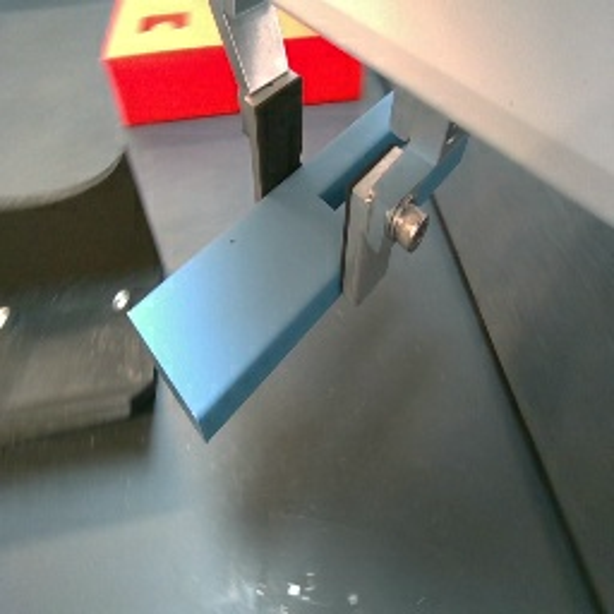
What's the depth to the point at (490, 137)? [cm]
6.5 cm.

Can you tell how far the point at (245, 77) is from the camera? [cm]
13.6 cm.

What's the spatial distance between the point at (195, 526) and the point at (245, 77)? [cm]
15.8 cm.

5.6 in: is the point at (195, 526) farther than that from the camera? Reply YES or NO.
YES.

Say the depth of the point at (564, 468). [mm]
183 mm.

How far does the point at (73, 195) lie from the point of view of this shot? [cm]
21.8 cm.

